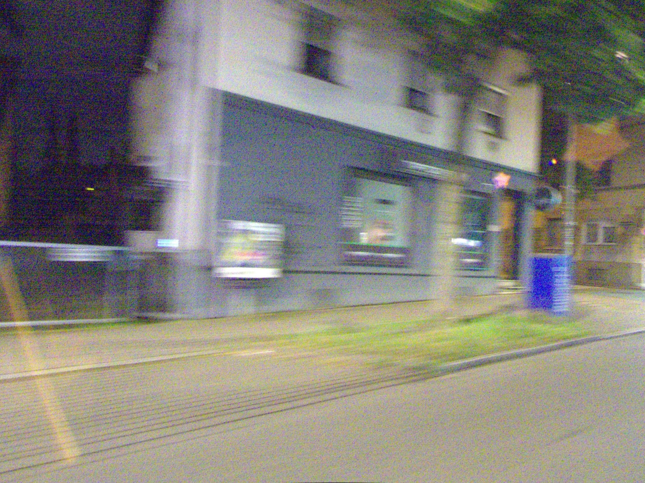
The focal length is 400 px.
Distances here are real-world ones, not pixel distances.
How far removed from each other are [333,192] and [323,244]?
118 cm

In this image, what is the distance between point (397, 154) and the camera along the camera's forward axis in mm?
9860

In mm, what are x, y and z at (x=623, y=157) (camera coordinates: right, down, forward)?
(15992, -4315, 20466)

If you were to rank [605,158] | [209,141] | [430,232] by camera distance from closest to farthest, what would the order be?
[209,141], [430,232], [605,158]

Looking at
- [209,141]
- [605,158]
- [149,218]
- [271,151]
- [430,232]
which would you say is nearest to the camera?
[209,141]

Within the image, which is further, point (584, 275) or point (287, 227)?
point (584, 275)

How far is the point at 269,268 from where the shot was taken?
7941 mm

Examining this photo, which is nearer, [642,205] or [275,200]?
[275,200]

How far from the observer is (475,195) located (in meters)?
11.7

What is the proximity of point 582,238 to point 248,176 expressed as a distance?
21.8 meters

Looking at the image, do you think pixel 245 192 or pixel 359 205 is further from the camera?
pixel 359 205

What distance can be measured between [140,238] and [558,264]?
1210 centimetres

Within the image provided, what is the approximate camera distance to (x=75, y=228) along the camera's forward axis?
75.8 ft

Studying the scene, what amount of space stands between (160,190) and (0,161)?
26.7 metres

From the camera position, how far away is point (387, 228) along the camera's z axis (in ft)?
33.6

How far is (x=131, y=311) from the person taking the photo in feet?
26.4

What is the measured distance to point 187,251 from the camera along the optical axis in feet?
25.6

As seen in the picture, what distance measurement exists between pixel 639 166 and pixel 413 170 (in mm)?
17128

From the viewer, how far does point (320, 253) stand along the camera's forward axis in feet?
29.2

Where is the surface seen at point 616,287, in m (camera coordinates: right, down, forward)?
(12.54, 1.89, 16.45)

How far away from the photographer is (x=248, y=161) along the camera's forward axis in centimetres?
807

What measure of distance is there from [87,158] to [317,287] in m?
54.8

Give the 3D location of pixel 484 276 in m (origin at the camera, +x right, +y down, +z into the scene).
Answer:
(4.89, 1.01, 11.81)
